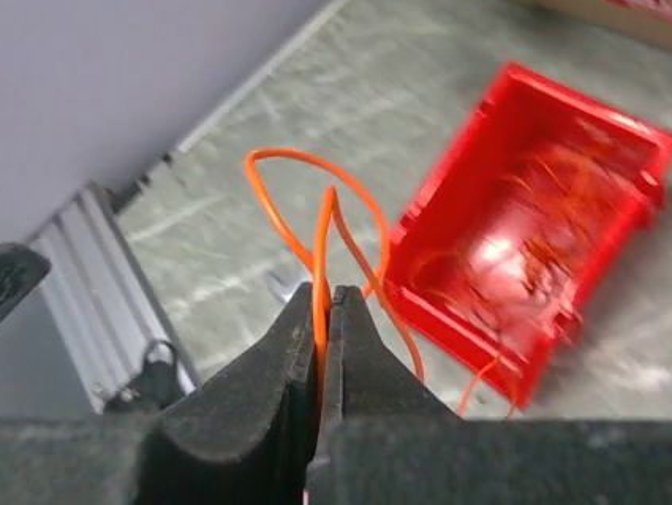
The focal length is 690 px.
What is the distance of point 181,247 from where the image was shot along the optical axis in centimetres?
60.3

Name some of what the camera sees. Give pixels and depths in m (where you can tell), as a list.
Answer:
- thin orange wire (321, 230)
- red bin (619, 130): 0.398 m

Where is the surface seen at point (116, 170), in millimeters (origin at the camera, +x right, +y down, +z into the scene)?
(-212, -80, 665)

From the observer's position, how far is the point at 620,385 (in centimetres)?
43.2

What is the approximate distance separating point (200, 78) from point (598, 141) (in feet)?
1.206

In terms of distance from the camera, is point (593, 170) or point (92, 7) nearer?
point (593, 170)

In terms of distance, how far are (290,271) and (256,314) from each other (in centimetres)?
4.4

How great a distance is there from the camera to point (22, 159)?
1.963 ft

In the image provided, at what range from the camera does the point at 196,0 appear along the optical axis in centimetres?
56.7

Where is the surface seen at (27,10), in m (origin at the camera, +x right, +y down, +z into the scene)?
(-0.226, -0.177, 0.497)

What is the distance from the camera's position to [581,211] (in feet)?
1.521

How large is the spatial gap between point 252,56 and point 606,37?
319mm

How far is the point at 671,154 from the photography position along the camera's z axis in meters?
0.378

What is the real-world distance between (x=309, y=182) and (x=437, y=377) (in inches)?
7.51

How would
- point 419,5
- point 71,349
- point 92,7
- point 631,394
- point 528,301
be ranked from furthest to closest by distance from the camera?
point 71,349 > point 419,5 > point 92,7 > point 528,301 > point 631,394

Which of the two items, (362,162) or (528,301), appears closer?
(528,301)

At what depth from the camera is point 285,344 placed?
105 mm

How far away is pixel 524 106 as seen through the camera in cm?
45.4
